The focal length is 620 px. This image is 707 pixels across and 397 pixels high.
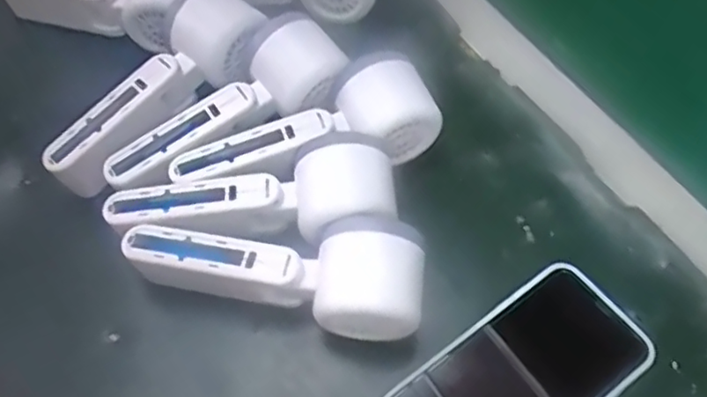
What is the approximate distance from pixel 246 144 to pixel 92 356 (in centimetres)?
15.2

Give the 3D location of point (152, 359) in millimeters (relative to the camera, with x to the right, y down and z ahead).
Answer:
(-113, 90, 343)

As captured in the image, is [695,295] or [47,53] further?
[47,53]

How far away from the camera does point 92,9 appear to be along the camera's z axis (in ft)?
1.38

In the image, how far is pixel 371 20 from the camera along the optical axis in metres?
0.47

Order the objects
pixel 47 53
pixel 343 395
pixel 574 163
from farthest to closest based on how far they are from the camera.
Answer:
pixel 47 53 → pixel 574 163 → pixel 343 395

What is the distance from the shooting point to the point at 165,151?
14.45 inches

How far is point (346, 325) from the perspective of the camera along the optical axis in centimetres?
32.8

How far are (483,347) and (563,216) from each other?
0.10m

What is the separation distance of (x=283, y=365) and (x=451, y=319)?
99mm

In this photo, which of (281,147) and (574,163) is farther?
(574,163)

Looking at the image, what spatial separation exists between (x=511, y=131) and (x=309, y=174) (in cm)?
15.2

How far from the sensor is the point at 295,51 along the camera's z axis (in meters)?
0.38

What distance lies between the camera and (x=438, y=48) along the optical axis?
45.7 cm

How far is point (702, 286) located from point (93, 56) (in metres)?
0.45

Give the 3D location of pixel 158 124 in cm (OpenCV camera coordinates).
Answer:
(-11.8, -4.5, 37.3)

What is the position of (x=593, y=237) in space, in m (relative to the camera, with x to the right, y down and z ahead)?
(0.146, 0.024, 0.378)

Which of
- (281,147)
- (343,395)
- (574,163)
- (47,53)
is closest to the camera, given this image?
(343,395)

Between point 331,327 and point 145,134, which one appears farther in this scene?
point 145,134

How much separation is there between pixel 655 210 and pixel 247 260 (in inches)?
9.87

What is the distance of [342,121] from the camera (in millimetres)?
380

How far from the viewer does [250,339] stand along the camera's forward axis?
13.74 inches

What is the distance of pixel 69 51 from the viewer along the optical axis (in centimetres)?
49.3
